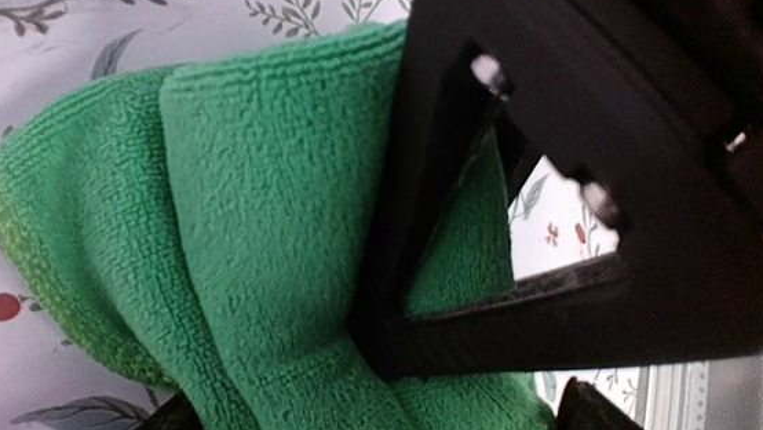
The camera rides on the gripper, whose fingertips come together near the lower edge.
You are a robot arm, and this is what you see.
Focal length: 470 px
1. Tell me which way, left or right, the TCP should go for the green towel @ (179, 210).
left
